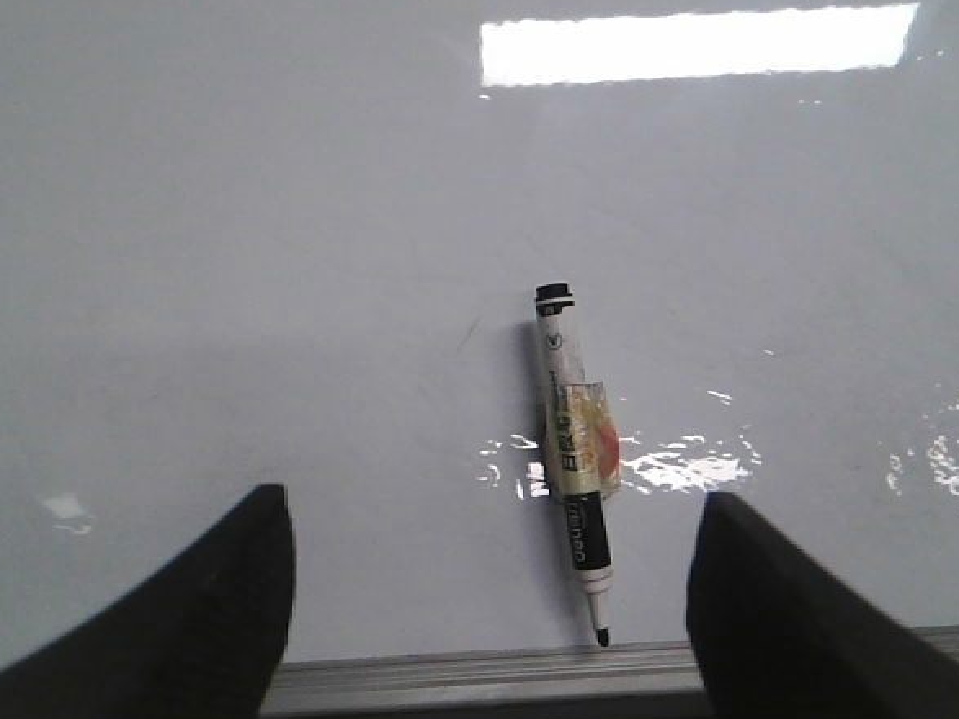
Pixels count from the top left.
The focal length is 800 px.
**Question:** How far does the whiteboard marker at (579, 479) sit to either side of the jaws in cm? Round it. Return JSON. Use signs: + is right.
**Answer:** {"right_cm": 3}

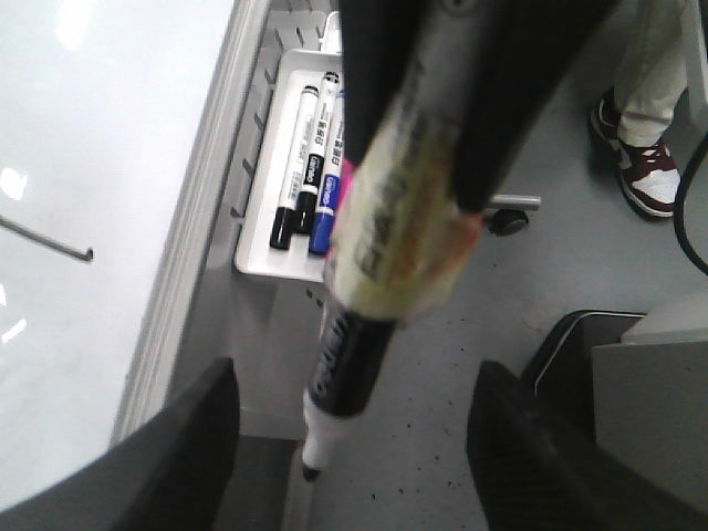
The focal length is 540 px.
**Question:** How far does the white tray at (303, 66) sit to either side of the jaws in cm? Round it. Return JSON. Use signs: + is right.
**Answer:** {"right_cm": -4}

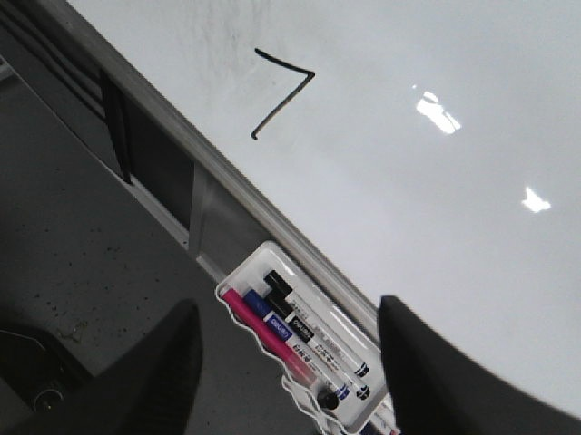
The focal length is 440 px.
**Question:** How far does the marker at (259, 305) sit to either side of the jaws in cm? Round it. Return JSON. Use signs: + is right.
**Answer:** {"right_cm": -3}

